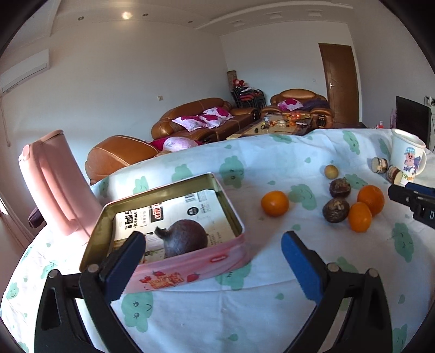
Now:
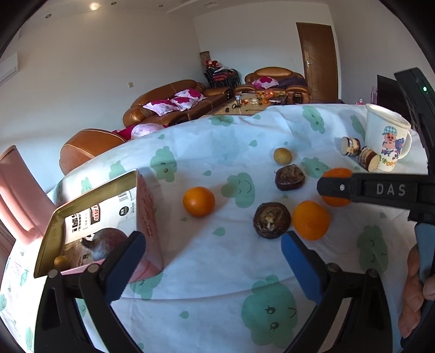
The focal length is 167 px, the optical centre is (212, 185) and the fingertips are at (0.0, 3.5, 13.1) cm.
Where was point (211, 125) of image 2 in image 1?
[274, 141]
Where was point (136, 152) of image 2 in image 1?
[202, 158]
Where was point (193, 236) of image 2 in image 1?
[274, 231]
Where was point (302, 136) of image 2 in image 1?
[343, 156]
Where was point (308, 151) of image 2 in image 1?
[348, 168]
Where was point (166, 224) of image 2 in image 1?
[246, 222]
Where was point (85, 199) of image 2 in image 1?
[147, 196]
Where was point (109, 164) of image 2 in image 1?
[172, 166]
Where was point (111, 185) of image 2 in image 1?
[182, 185]
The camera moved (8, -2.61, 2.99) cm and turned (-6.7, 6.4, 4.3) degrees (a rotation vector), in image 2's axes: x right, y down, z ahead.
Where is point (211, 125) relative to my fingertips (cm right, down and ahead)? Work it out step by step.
Match in image 1: (274, 141)
Lens distortion: too large to triangulate
Depth by eye ≈ 26.6 cm
Right of the camera ≈ -0.1 cm
Down from the camera ≈ -10.0 cm
From the fingertips = (right, down, depth) - fingertips = (-0.1, -10.0, 26.6) - (0.0, 3.5, 13.1) = (-0.1, -13.5, 13.5) cm
If I closed now, would that point be between the fingertips? no
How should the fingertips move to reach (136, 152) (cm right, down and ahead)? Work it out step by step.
Match in image 1: (202, 158)
Lens distortion: too large to triangulate
Depth by eye ≈ 27.4 cm
Right of the camera ≈ -13.8 cm
Down from the camera ≈ -6.0 cm
From the fingertips = (right, down, depth) - fingertips = (-13.8, -6.0, 27.4) - (0.0, 3.5, 13.1) = (-13.8, -9.5, 14.3) cm
If I closed now, would that point be between the fingertips? no
